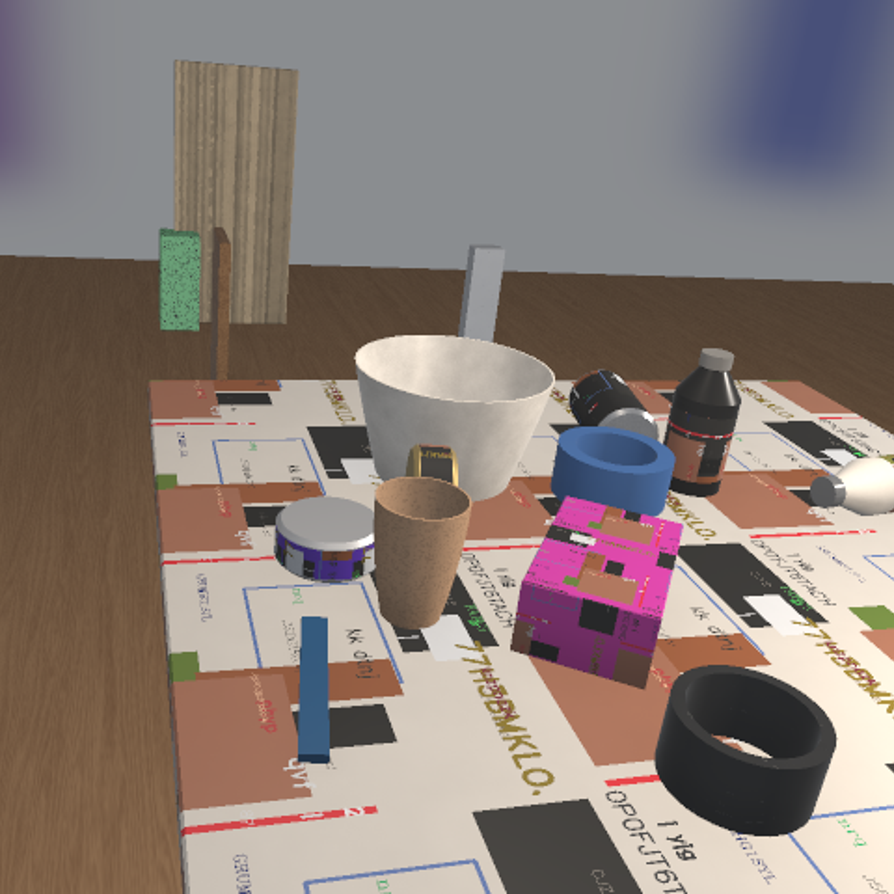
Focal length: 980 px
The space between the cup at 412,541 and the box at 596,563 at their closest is 4.7 cm.
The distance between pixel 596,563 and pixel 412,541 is 13.9 cm.
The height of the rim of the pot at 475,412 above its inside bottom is 10.5 cm.
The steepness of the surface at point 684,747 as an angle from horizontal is 90°.
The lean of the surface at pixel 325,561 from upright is 0°.
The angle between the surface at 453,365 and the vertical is 13°.
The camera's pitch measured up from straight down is 67°.
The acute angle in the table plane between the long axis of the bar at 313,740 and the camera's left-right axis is 83°.
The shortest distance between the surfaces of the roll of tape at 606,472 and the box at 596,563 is 9.1 cm.
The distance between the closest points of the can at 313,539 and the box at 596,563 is 12.2 cm.
